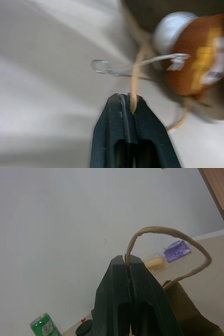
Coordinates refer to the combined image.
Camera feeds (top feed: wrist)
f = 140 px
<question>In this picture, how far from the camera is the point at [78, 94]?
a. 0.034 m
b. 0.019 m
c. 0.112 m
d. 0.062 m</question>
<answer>c. 0.112 m</answer>
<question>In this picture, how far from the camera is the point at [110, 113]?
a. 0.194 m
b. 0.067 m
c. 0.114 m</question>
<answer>b. 0.067 m</answer>
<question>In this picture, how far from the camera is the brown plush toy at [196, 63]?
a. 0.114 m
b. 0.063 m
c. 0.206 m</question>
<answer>a. 0.114 m</answer>
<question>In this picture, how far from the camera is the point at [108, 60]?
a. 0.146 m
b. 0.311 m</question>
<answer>a. 0.146 m</answer>
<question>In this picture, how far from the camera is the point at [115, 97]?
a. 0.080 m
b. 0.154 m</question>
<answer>a. 0.080 m</answer>
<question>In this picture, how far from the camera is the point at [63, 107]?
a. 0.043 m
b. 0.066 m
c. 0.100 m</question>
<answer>c. 0.100 m</answer>
